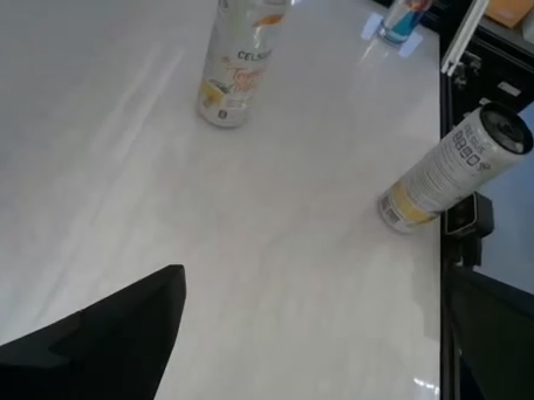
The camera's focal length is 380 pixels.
the can at (487, 144) left or right of hand = right
the can at (487, 144) camera range (metres) = 0.304
fingers-to-can at (487, 144) vertical offset, tool frame (metres) = up by 0.005
